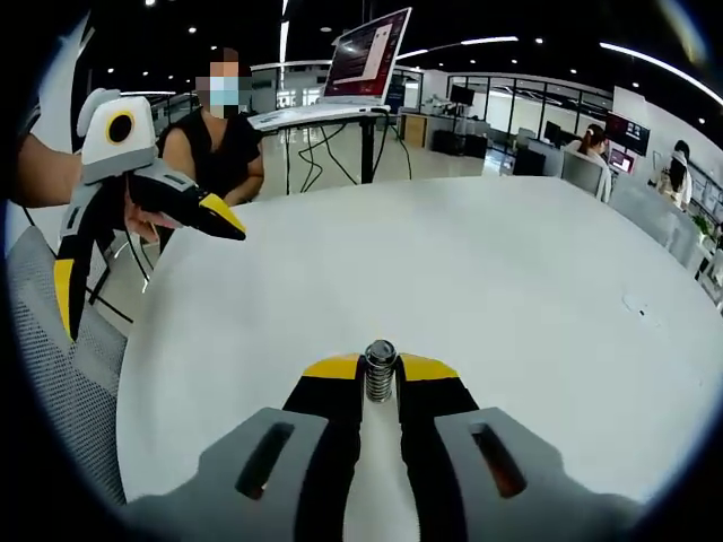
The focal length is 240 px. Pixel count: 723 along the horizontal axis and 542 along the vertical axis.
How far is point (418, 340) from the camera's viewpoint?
0.184 metres

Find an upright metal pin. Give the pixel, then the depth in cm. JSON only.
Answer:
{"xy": [381, 356], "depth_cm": 10.6}

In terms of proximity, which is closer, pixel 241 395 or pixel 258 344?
pixel 241 395

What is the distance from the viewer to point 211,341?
16.3 centimetres

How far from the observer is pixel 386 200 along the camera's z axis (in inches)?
17.26

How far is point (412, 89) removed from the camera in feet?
15.230

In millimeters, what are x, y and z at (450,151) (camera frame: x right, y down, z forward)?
(1512, -2082, 4126)

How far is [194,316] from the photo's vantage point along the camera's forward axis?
0.182 metres

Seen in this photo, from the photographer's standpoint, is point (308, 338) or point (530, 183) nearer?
point (308, 338)

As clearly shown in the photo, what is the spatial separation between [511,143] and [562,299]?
5.311m

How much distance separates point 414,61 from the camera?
4.257 meters

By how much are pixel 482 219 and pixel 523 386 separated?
0.322m

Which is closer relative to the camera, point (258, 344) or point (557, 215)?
point (258, 344)

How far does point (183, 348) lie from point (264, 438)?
0.566 feet

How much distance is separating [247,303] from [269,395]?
0.101m

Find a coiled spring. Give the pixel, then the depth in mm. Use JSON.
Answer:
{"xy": [381, 381], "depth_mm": 112}

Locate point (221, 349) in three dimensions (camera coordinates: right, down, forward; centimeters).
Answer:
(-12.3, 7.4, 15.9)

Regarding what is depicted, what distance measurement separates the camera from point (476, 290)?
0.780 ft

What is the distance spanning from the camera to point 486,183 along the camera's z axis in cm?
61.0
